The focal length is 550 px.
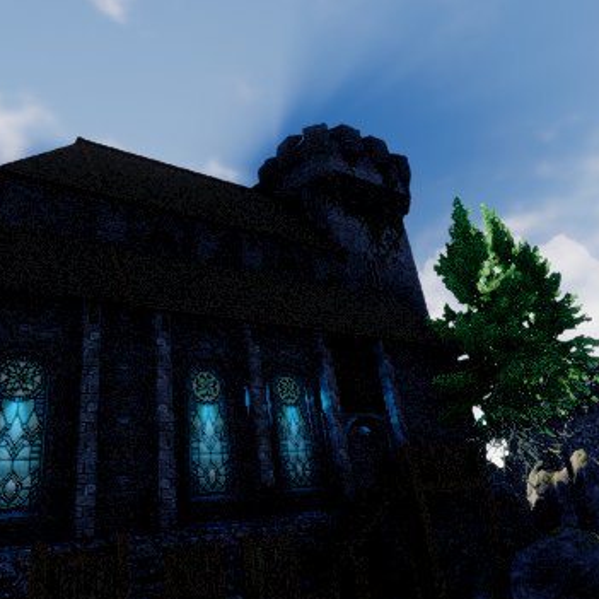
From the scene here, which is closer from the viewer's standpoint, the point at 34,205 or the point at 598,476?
the point at 34,205

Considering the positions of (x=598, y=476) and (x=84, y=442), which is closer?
(x=84, y=442)

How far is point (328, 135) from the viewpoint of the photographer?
29826mm

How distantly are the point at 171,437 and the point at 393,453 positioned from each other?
27.5 feet

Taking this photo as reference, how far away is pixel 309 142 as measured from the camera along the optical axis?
29.9m

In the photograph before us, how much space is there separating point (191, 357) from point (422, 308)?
16330 millimetres

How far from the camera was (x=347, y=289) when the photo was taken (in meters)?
26.9

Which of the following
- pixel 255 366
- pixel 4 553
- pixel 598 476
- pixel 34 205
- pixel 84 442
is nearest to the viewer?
pixel 4 553

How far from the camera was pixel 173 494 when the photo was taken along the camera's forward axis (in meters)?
14.5

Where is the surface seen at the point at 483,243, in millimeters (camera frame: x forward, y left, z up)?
(21990, -7630, 2351)

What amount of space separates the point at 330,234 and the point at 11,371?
17.7 metres

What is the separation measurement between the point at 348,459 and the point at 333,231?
1356 cm

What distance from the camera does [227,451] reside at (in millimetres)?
16371

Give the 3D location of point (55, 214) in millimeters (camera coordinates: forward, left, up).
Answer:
(19774, 8618, 3086)

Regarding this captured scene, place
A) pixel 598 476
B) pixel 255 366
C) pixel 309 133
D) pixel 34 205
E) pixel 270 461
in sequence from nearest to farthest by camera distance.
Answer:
pixel 270 461, pixel 255 366, pixel 34 205, pixel 598 476, pixel 309 133

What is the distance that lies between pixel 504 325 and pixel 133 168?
17444 mm

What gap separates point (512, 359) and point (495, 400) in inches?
64.7

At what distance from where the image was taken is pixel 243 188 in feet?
98.4

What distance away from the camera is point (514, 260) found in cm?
2488

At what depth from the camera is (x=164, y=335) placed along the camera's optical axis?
16.2 metres

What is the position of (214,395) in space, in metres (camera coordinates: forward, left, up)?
(16.90, 2.53, -2.85)

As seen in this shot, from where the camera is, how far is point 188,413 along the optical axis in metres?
16.2
